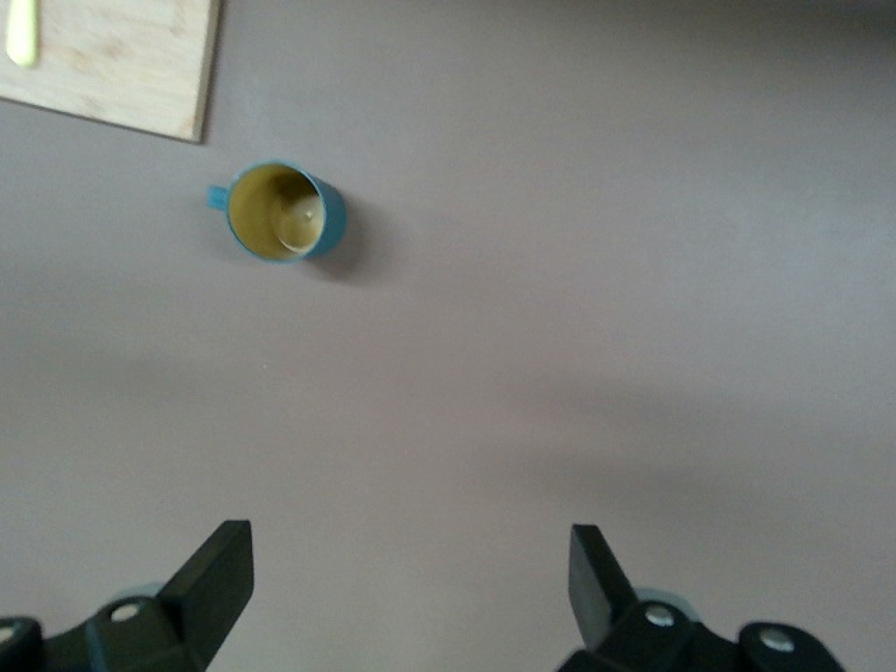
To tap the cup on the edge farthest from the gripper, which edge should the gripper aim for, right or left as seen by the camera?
Left
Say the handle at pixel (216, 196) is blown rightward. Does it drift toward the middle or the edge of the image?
The middle
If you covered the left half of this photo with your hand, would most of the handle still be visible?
No
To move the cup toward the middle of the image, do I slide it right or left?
Right
